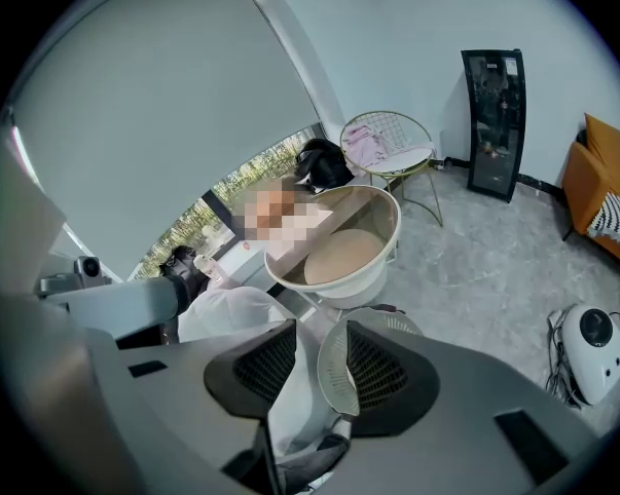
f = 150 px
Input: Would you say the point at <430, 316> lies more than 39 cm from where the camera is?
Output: Yes.
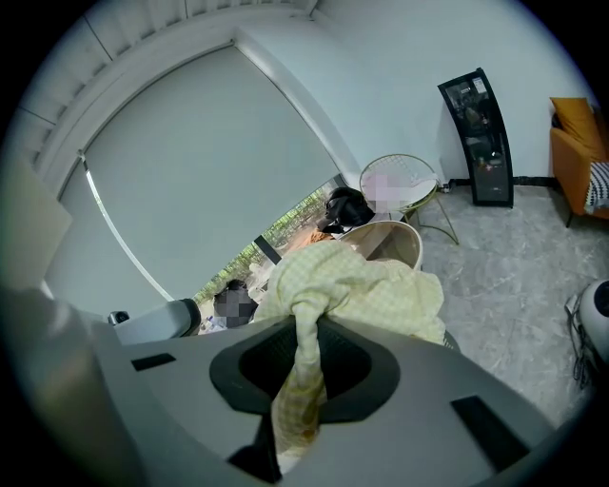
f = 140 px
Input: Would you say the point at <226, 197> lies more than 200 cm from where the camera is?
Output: No.
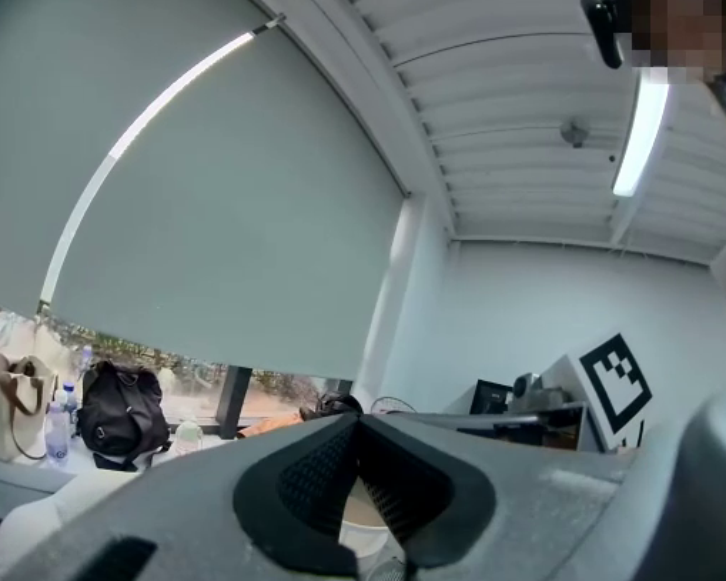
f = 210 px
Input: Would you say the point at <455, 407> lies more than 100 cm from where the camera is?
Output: Yes.
